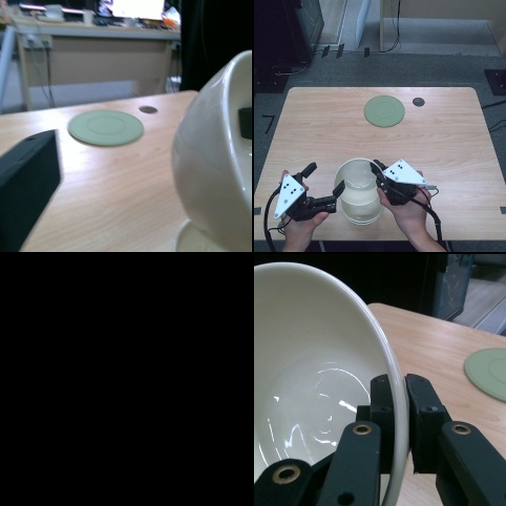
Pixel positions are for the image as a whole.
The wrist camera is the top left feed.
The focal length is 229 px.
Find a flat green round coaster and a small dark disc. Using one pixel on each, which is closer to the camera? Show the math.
Flat green round coaster: pixel (105, 127), depth: about 48.5 cm
Small dark disc: pixel (148, 109), depth: about 60.4 cm
Depths: 48.5 < 60.4
Closer to the camera: flat green round coaster
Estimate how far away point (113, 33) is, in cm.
160.0
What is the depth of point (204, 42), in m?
1.462
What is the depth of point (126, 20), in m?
1.731
